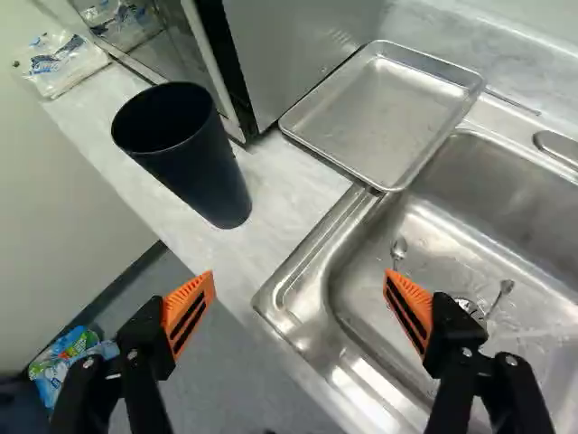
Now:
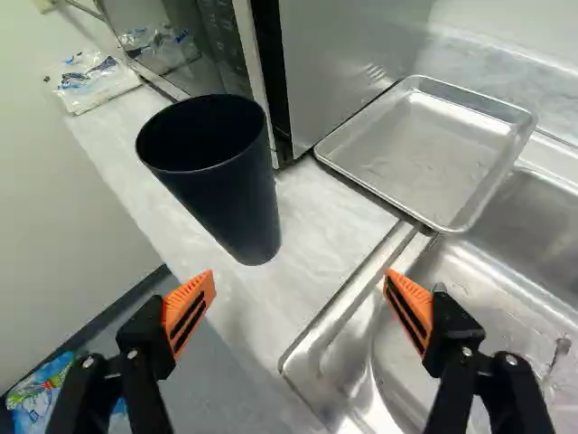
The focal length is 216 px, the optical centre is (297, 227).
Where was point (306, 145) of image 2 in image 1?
[271, 118]
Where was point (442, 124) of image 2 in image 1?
[401, 90]
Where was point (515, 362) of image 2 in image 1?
on the gripper
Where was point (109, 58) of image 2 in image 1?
[75, 36]
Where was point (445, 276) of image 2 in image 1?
[405, 232]
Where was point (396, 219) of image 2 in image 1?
[351, 182]
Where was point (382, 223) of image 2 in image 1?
[338, 187]
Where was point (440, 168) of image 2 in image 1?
[393, 134]
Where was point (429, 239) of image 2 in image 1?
[376, 198]
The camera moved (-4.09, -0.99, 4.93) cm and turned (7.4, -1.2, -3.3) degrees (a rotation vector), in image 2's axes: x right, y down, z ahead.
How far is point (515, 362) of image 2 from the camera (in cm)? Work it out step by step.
Same point in image 1: it moves with the camera, so can't triangulate
Depth by eye ~ 9.7 cm
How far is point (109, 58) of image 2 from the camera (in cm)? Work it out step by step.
Same point in image 1: (75, 36)
Lens distortion: too large to triangulate
Depth by eye ~ 52.8 cm
